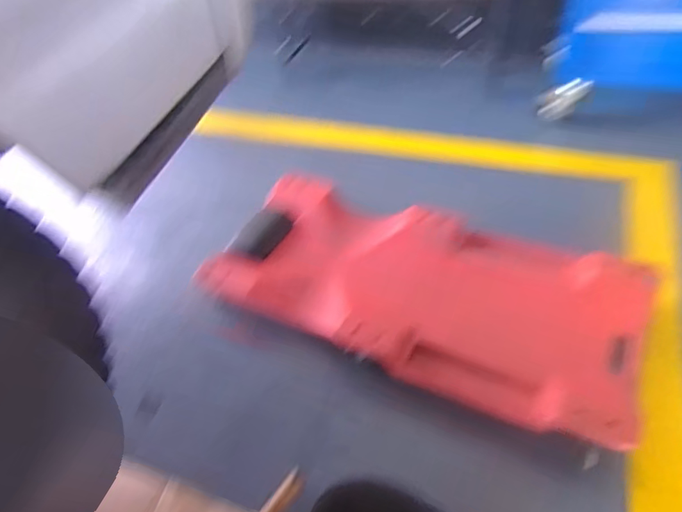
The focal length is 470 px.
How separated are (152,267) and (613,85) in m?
1.70

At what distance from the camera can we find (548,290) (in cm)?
110.2

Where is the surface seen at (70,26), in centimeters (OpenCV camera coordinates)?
(-31.8, -26.9, 54.1)

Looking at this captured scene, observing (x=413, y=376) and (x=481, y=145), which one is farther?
(x=481, y=145)

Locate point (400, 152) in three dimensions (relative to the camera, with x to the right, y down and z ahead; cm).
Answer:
(22.4, -39.1, 180.6)

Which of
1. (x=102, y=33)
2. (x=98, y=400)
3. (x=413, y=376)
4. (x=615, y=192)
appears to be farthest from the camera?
(x=615, y=192)

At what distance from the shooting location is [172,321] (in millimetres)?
1235

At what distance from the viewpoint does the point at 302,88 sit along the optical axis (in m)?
2.22

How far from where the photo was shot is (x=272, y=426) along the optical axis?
104.0 centimetres

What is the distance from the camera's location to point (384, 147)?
1.80 m

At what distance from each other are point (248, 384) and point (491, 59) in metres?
1.50

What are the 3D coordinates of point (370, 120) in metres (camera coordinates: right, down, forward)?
(0.134, -0.622, 2.194)

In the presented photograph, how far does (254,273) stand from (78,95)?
701mm

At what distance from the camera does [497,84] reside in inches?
73.85

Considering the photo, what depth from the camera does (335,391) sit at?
105.0 centimetres

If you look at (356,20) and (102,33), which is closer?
(102,33)

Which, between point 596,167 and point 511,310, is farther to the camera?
point 596,167

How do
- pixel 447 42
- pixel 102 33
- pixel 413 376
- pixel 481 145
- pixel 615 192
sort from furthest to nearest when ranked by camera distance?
pixel 447 42 → pixel 481 145 → pixel 615 192 → pixel 413 376 → pixel 102 33

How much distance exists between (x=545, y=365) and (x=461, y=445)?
0.772ft

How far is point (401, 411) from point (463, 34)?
1.47 metres

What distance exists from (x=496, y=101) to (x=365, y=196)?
0.64 m

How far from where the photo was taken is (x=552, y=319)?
1.05m

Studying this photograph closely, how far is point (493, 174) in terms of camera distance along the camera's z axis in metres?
1.72
